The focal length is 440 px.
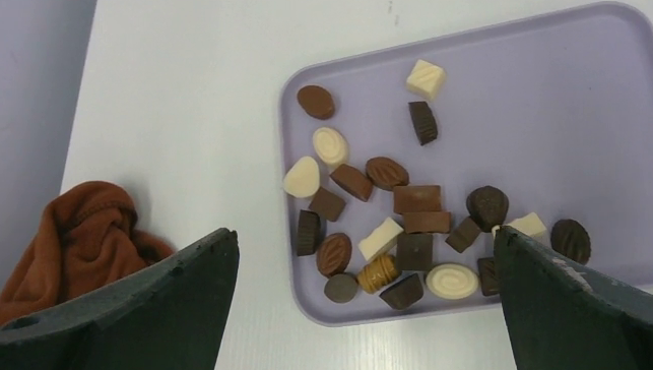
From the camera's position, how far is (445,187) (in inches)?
13.25

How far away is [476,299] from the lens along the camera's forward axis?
0.311 meters

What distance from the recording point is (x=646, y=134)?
0.302 m

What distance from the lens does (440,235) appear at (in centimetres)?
32.7

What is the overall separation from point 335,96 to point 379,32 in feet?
0.236

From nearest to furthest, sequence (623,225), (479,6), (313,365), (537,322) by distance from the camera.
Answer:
(537,322) < (623,225) < (313,365) < (479,6)

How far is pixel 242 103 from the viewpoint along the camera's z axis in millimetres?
416

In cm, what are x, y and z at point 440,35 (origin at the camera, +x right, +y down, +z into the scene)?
(10.0, -13.1, 37.3)

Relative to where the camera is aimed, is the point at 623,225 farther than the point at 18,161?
No

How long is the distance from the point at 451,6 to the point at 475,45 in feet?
0.150

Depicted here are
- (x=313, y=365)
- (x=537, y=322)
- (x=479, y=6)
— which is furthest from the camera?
(x=479, y=6)

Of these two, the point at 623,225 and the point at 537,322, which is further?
the point at 623,225

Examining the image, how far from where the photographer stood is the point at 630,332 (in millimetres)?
67

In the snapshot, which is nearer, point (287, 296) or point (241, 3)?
point (287, 296)

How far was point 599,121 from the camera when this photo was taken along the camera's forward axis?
1.032 ft

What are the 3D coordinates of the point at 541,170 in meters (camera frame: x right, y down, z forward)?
(0.164, -0.011, 0.318)

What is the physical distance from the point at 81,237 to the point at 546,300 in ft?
1.192

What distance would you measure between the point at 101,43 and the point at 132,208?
0.678ft

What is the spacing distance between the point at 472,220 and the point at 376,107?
0.128m

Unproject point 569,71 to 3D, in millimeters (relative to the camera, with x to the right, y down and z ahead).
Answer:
(194, -90, 330)

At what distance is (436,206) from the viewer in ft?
1.050

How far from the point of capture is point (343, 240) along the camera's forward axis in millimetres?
339

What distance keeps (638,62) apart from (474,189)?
16.2cm
